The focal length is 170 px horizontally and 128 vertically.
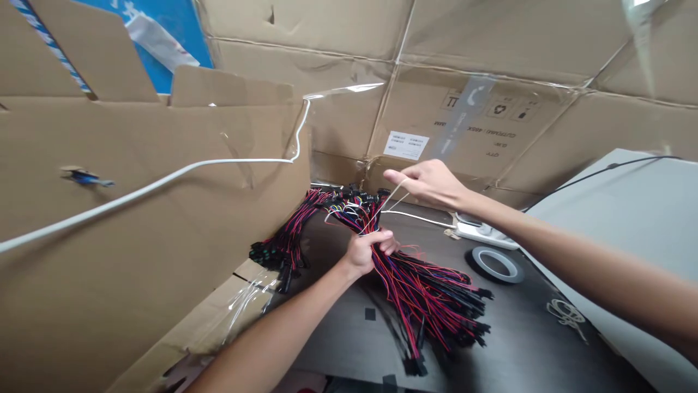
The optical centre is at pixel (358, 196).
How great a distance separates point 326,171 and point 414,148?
0.300m

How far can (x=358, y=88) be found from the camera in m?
0.391

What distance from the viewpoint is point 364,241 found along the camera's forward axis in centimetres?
26.2

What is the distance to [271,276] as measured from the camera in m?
0.324

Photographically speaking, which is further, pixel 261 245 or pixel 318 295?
pixel 261 245

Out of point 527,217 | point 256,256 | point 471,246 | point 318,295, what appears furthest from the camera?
point 471,246

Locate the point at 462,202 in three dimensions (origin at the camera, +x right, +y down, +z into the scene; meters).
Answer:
(0.129, 0.010, 0.213)

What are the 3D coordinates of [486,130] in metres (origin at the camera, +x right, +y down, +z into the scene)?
(0.295, -0.199, 0.396)

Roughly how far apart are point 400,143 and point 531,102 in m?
0.270

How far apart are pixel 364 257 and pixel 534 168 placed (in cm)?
51.5

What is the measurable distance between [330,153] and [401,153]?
21.6 cm

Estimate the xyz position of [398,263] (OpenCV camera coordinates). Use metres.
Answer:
(0.070, 0.156, 0.299)

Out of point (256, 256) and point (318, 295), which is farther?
point (256, 256)

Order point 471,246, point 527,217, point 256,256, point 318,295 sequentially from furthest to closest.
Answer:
point 471,246 → point 256,256 → point 318,295 → point 527,217

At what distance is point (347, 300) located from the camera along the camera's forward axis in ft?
0.975

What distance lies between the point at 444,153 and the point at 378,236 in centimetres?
35.4

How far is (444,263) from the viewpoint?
422mm

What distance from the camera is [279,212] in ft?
1.288

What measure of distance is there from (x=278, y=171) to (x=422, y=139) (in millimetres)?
359

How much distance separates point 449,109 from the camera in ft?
1.251

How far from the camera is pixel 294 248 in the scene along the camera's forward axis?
14.87 inches

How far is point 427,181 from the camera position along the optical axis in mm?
216

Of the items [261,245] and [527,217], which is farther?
[261,245]
